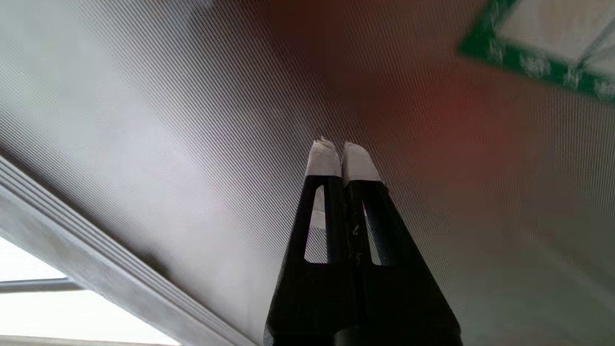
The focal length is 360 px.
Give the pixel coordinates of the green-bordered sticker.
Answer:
(573, 27)

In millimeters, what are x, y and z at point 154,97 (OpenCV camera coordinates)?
(-249, -124, 583)

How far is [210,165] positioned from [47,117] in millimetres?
323

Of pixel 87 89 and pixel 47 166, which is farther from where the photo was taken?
pixel 47 166

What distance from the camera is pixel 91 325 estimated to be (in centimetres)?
163.9

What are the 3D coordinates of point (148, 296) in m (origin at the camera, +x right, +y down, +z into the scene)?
(-0.499, 0.387, 1.130)

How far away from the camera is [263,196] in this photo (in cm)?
71.6

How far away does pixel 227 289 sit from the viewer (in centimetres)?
108.1

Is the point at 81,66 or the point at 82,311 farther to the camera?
the point at 82,311

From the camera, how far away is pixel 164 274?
1095 millimetres

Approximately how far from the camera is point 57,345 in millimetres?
2051

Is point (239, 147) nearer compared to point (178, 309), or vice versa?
point (239, 147)

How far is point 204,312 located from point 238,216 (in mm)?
565

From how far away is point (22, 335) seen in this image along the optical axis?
2.15m

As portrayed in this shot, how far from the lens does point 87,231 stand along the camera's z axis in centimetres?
91.7

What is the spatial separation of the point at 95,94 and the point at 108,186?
27.2 cm

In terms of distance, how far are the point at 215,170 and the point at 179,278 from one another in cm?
56.5

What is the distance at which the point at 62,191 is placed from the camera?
0.87m
